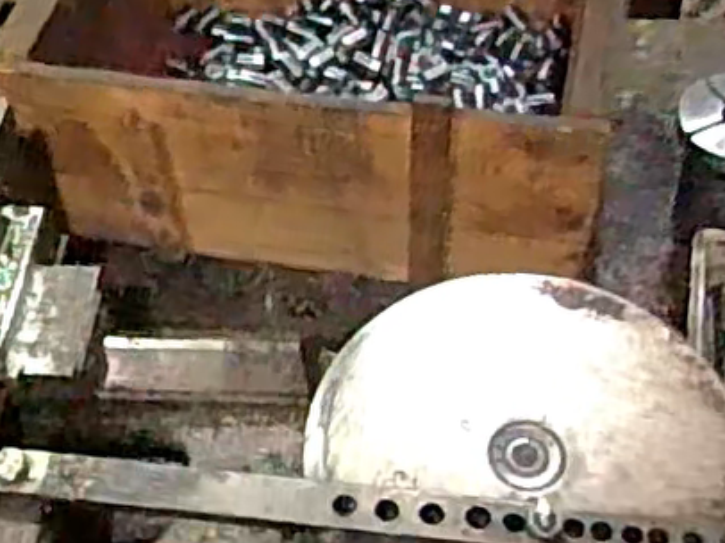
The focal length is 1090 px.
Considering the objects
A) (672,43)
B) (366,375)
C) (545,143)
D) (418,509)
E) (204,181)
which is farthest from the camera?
(672,43)

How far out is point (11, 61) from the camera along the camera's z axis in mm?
613

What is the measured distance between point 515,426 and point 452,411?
0.028 metres

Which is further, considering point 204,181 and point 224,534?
point 204,181

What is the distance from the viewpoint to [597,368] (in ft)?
1.637

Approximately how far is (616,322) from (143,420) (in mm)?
237

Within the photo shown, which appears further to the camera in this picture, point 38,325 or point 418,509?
point 38,325

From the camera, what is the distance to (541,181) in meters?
0.609

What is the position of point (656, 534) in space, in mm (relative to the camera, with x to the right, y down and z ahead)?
(115, 102, 441)

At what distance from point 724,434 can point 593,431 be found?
5.5 centimetres

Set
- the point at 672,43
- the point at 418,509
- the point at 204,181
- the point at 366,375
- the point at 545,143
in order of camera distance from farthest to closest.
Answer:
1. the point at 672,43
2. the point at 204,181
3. the point at 545,143
4. the point at 366,375
5. the point at 418,509

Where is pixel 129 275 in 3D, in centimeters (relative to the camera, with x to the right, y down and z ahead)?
(-15.4, 0.2, 71.6)

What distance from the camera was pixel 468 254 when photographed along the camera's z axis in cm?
67.1

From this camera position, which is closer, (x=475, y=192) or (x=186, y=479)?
(x=186, y=479)

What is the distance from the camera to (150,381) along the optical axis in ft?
1.763

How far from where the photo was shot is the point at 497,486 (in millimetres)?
467

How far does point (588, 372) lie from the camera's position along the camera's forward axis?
0.499 metres

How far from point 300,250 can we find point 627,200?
0.768 feet

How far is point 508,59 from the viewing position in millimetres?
771

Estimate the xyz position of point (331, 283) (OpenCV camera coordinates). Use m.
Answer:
(-0.021, 0.007, 0.730)

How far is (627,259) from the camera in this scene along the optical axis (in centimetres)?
72.1

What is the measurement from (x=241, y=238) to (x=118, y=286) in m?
0.089

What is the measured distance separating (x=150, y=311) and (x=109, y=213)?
0.071 m
